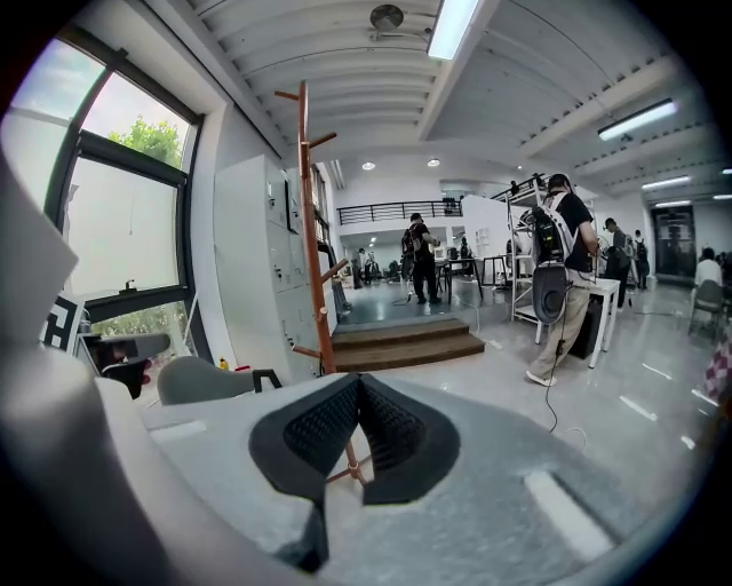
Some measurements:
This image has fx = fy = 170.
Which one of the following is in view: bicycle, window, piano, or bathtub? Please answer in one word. Window
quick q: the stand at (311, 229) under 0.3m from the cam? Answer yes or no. no
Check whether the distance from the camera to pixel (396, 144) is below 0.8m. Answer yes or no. no
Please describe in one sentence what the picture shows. The picture shows a wide, fisheye view past a gripper into a bright indoor workspace, where several people stand among tables and shelving, with a wooden coat rack and a large window nearer the camera.
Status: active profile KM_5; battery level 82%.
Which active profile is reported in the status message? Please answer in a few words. KM_5
